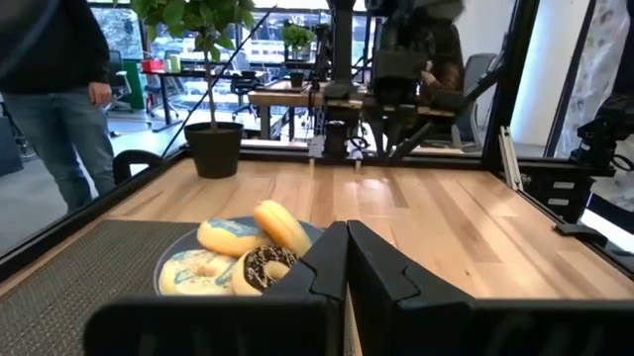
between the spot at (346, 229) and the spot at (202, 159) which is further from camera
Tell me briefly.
Farther: the spot at (202, 159)
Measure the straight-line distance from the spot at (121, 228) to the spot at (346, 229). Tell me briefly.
Somewhere around 463 mm.
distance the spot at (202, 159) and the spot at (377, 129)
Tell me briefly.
Approximately 376 mm.
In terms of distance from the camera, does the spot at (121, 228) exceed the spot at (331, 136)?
no
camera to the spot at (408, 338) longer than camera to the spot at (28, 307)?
no
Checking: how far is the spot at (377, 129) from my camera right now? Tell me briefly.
431 mm from the camera.
